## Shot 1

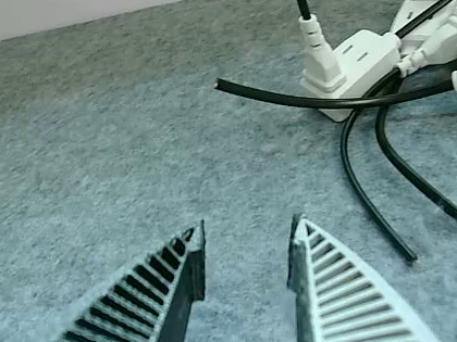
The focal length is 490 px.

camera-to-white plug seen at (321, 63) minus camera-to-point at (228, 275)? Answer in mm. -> approximately 34 millimetres
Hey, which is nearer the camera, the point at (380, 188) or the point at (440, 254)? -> the point at (440, 254)
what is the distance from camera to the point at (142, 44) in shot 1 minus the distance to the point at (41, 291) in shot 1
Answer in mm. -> approximately 158 millimetres
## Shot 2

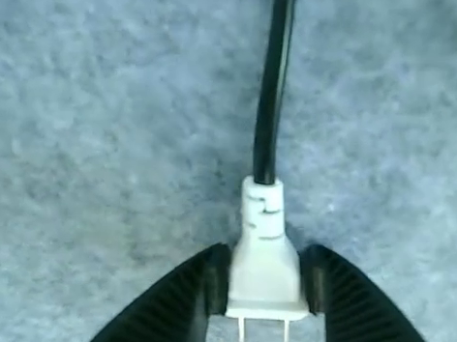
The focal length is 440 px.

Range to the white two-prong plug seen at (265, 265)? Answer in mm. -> approximately 112 millimetres
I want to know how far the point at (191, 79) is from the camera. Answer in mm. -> approximately 106 millimetres
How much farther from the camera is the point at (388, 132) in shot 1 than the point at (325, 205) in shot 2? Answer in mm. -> 124 millimetres
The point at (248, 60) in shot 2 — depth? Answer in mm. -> approximately 102 millimetres
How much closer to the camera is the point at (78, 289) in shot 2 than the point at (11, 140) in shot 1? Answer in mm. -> 213 millimetres
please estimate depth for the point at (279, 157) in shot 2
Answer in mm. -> approximately 113 millimetres
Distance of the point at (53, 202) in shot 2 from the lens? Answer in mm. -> approximately 131 millimetres
